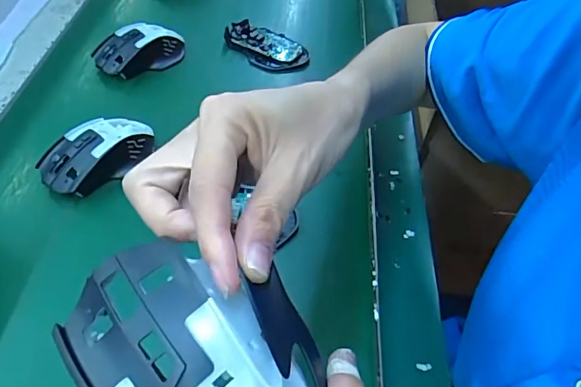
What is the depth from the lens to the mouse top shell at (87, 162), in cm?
45.1
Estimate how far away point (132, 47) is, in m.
0.541
